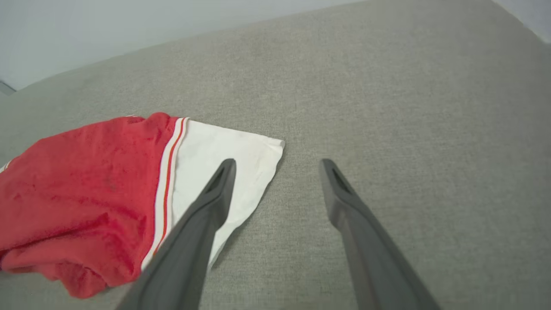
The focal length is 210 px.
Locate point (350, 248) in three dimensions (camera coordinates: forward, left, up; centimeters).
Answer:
(7.1, -2.6, -3.3)

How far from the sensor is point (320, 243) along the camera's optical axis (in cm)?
16.7

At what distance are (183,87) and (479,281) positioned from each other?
1.191ft

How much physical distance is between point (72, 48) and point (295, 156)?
0.797 metres

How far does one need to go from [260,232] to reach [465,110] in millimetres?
226

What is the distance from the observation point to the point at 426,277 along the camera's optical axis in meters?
0.145

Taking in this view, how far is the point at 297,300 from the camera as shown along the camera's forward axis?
0.156 metres

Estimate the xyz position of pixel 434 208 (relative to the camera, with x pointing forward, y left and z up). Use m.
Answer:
(0.163, -0.127, -0.045)

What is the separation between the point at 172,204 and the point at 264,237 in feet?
0.316

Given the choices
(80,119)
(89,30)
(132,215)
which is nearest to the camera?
(132,215)

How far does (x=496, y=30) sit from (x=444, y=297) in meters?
0.328

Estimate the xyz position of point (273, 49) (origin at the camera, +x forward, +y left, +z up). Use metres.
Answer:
(0.302, 0.001, 0.149)

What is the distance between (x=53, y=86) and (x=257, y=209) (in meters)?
0.555

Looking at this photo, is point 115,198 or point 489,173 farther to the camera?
point 115,198

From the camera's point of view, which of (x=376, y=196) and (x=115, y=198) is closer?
(x=376, y=196)

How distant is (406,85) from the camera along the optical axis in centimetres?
22.3

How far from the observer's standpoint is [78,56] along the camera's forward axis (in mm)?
616

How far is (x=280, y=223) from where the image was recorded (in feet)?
0.587

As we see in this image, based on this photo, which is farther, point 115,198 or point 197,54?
point 197,54

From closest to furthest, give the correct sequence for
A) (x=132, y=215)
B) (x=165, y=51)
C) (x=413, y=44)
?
1. (x=132, y=215)
2. (x=413, y=44)
3. (x=165, y=51)

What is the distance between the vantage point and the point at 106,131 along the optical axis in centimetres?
24.1

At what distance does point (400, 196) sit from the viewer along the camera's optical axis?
0.171 metres

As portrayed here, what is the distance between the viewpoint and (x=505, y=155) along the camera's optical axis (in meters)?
0.170
